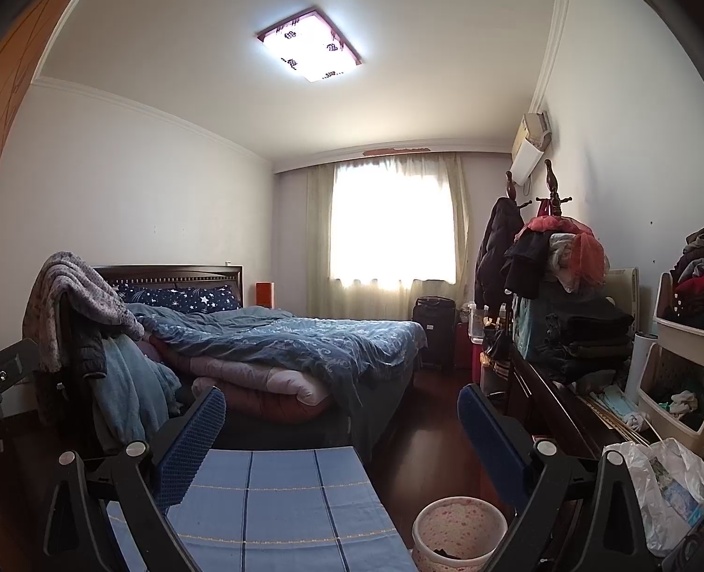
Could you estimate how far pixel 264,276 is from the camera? about 373.6cm
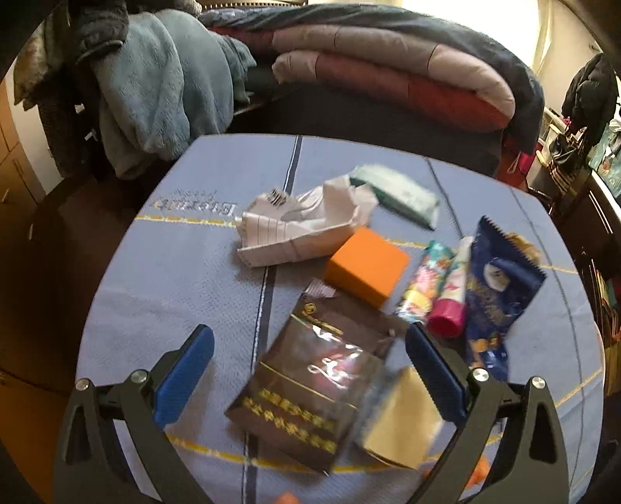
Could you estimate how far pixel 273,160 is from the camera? about 23.5cm
